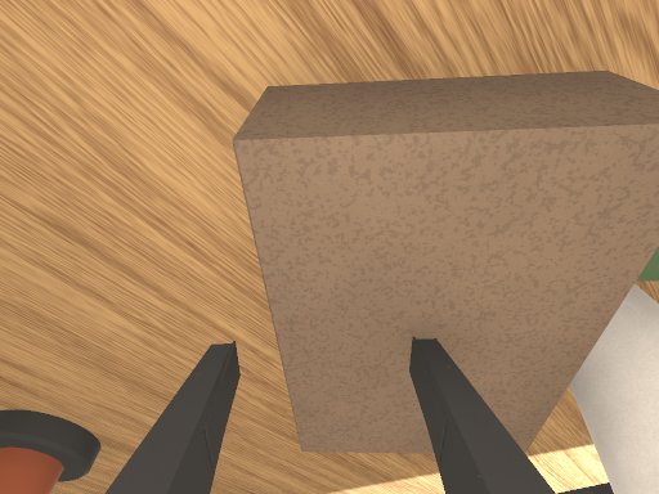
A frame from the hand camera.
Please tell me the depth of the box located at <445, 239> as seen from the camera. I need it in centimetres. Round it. Depth: 10 cm.
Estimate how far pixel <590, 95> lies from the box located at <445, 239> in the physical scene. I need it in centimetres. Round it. I get 6 cm.
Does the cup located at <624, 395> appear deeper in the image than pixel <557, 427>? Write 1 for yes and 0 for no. 0
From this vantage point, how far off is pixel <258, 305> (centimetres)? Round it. Around 20 cm.
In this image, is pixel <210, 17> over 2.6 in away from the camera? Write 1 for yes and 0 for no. 1
